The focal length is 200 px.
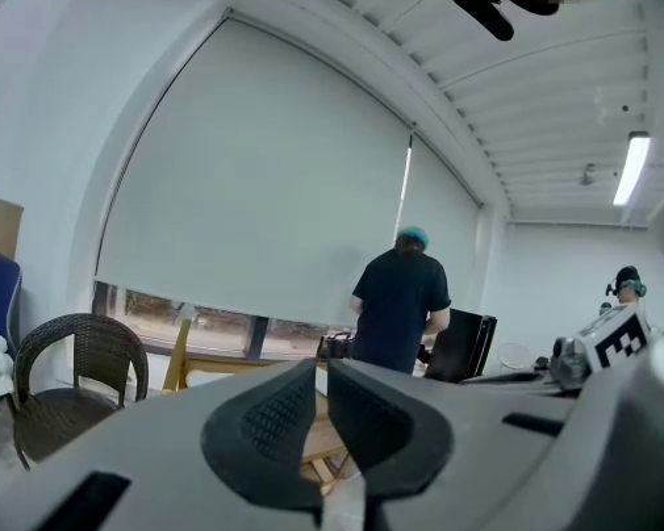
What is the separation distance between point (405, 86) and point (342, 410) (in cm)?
204.2

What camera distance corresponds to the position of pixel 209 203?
0.838m

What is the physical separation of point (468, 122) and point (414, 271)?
2.033 meters

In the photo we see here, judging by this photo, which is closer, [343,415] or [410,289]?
[343,415]

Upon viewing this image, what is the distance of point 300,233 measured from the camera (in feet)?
3.638

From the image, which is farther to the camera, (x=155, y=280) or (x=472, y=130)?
(x=472, y=130)

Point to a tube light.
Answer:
(631,167)

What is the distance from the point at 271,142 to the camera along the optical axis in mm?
961

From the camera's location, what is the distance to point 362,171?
51.33 inches

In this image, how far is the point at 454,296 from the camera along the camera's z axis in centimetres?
226.5

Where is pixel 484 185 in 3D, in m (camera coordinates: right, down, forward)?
(2.094, -1.068, 2.255)

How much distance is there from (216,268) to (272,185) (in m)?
0.527

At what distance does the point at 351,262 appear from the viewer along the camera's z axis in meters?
1.322

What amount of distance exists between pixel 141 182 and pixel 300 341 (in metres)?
1.403

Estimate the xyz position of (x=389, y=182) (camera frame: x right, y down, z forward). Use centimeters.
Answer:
(45.7, -65.0, 145.8)

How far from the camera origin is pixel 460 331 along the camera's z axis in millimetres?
1528

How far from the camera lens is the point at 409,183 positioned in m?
1.599

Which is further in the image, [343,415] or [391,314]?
[391,314]
